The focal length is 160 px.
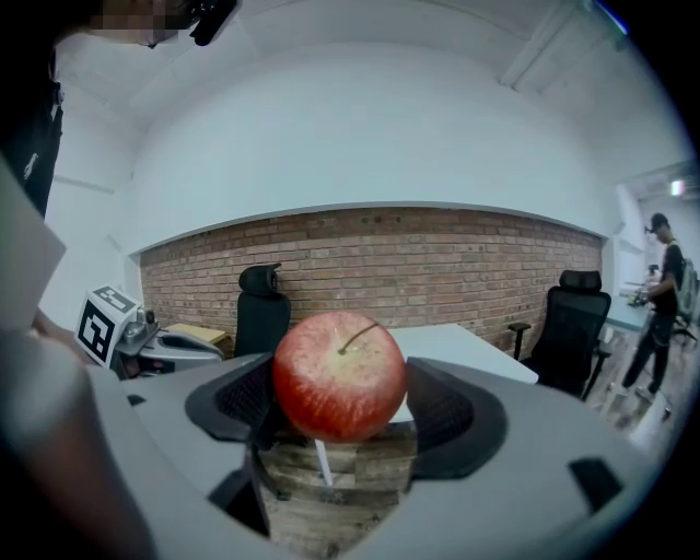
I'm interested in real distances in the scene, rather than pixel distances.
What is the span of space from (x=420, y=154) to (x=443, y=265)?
1.984ft

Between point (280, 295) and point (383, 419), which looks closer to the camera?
point (383, 419)

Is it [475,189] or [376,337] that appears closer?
[376,337]

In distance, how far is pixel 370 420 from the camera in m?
0.061

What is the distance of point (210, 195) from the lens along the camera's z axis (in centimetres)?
75.5

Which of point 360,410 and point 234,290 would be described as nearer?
point 360,410

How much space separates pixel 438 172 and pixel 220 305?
1.542m

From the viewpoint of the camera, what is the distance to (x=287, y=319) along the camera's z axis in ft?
2.260

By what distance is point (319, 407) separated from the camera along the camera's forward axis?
61 millimetres

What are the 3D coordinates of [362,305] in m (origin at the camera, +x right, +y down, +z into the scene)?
(0.083, 0.148, 0.902)

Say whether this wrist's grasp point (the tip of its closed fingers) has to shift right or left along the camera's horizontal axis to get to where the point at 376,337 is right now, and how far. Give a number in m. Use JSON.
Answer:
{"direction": "right", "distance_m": 0.022}

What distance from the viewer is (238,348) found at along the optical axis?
0.794 metres

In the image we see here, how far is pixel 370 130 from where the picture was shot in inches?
26.96

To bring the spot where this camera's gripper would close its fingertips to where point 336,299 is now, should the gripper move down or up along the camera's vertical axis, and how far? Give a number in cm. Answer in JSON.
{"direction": "down", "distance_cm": 5.9}

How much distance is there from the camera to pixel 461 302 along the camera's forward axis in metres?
0.861

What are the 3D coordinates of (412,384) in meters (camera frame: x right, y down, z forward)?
(0.034, 0.055, 0.075)

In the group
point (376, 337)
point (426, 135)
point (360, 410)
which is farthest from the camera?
point (426, 135)

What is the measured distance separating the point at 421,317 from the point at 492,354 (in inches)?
16.86

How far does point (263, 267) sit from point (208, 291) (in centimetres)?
62.1

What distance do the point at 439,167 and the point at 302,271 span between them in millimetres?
920

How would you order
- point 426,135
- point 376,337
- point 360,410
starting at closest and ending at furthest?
point 360,410 < point 376,337 < point 426,135

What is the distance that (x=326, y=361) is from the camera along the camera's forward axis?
7.1 centimetres

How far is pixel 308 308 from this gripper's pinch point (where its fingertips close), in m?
0.854

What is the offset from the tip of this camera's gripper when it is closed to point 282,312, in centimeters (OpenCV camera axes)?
(-28.1, 9.5, 59.5)

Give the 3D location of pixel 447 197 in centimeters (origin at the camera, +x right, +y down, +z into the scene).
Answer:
(49.8, -40.5, 69.9)

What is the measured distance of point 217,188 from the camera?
2.456 feet

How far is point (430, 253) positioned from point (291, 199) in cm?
77.9
